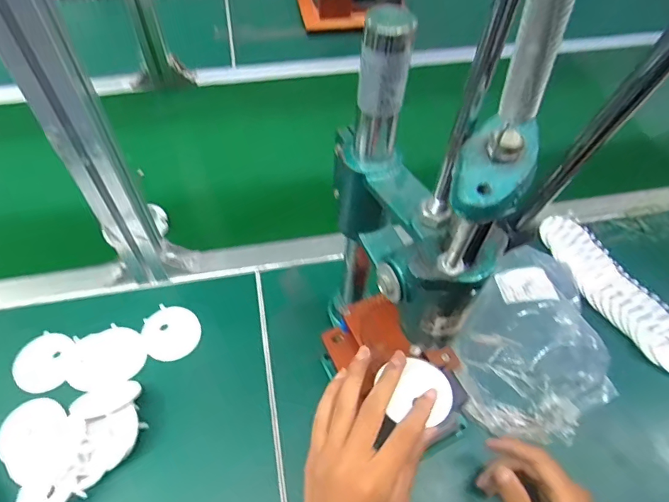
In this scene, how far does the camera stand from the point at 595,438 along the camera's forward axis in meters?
0.447

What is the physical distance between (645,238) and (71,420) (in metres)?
0.737

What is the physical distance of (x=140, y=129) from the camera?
35.74 inches

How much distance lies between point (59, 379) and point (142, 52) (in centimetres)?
55.3

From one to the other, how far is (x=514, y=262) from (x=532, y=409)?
156mm

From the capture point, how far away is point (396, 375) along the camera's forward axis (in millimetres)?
339

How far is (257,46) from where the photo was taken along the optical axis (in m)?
0.871

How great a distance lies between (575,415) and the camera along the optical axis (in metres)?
0.446

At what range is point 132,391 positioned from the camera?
456mm

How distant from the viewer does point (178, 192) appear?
3.312 ft

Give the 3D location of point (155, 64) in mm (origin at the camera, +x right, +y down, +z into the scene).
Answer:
(-310, -322, 764)

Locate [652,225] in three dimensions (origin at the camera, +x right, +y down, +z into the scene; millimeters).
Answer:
(442, -36, 613)

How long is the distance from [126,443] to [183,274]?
20.0cm

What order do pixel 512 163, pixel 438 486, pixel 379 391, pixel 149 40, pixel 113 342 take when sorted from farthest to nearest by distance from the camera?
1. pixel 149 40
2. pixel 113 342
3. pixel 438 486
4. pixel 379 391
5. pixel 512 163

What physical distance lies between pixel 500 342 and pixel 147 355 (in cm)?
39.4

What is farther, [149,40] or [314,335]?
[149,40]

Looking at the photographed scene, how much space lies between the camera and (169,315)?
20.26 inches

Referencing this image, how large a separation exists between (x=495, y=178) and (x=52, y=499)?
1.505 feet

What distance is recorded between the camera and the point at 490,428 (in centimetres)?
45.4

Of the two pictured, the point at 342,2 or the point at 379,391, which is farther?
the point at 342,2

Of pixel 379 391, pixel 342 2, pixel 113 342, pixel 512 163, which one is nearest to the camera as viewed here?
pixel 512 163

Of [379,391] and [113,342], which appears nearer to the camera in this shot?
[379,391]

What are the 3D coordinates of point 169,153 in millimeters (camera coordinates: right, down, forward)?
(-358, -211, 954)
